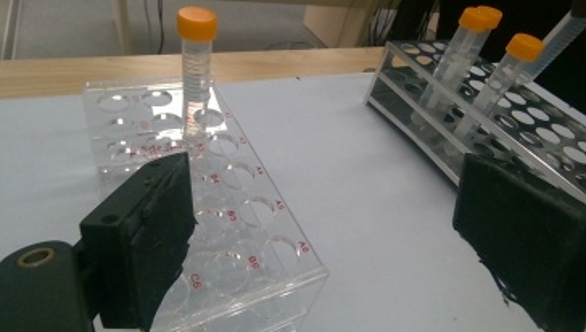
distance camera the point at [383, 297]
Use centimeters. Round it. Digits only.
22
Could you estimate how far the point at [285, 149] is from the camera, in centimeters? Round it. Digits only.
31
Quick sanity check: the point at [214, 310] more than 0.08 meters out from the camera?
Yes.
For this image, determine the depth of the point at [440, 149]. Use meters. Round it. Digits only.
0.32
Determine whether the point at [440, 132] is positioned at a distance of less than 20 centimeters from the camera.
No.
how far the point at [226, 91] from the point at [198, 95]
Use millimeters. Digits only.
148
